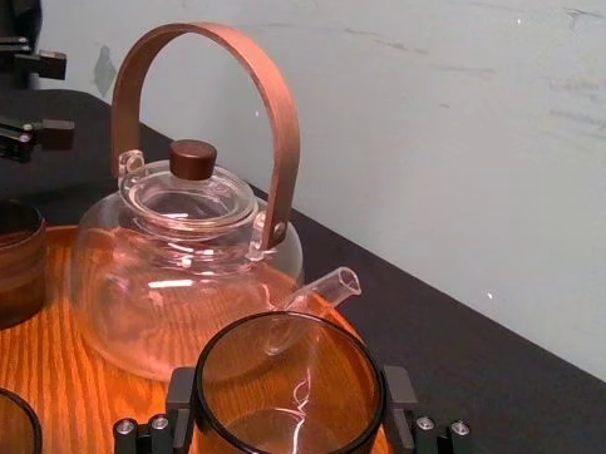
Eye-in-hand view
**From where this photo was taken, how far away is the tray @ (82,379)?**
262 millimeters.

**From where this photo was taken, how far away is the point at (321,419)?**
195 millimeters.

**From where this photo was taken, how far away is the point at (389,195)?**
444 millimeters.

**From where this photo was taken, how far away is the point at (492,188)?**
382 millimeters.

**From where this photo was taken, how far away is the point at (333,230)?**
496 millimeters.

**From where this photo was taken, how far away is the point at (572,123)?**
337 millimeters.

